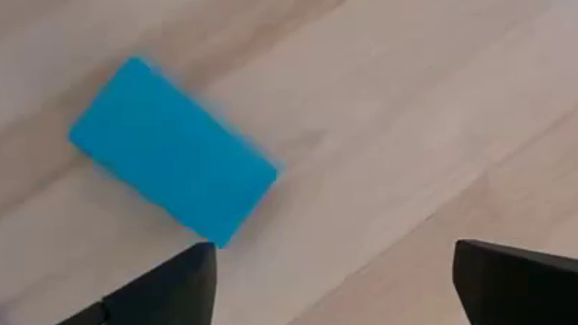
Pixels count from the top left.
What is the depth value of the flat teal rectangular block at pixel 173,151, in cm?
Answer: 15.2
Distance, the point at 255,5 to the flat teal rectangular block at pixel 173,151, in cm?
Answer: 6.3
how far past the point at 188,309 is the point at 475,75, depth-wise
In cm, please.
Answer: 11.5
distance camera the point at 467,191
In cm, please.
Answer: 20.4
